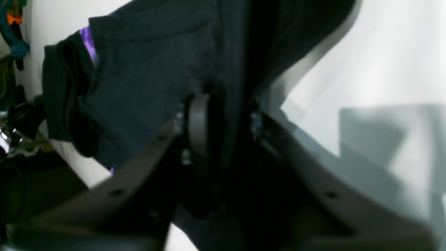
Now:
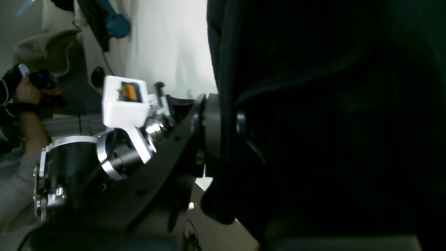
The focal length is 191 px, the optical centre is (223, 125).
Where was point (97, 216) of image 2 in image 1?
on the gripper
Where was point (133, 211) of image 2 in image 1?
on the gripper
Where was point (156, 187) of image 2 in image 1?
on the gripper
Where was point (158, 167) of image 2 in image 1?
on the gripper
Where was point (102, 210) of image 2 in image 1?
on the gripper
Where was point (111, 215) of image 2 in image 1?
on the gripper
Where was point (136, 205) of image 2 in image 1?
on the gripper
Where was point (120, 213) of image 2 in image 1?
on the gripper
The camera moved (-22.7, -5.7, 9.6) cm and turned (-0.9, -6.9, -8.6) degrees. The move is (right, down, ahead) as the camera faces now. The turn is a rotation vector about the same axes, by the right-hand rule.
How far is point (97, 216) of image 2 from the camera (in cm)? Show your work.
In image 1: it moves with the camera, so can't triangulate
Depth ≈ 4.9 cm
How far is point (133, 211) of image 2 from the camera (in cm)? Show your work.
In image 1: it moves with the camera, so can't triangulate
Depth ≈ 5.0 cm
